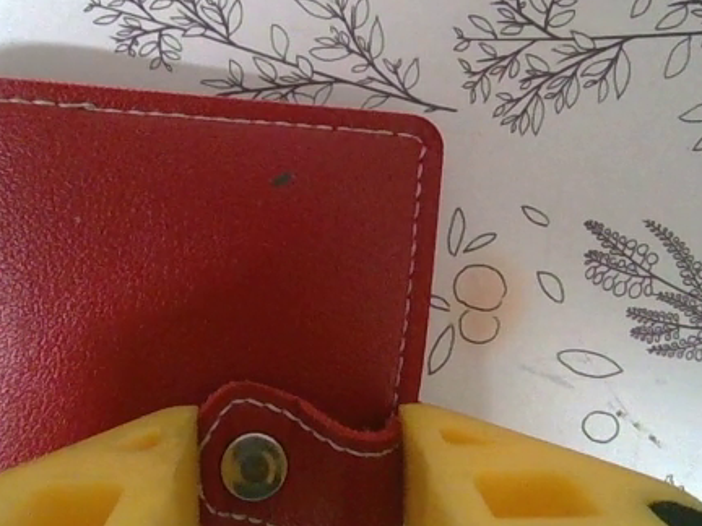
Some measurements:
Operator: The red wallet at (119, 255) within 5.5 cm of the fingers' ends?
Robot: Yes.
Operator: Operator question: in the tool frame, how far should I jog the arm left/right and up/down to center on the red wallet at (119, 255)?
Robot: Left by 0.025 m, up by 0.027 m.
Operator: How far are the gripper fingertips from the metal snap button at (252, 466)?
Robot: About 0.012 m.
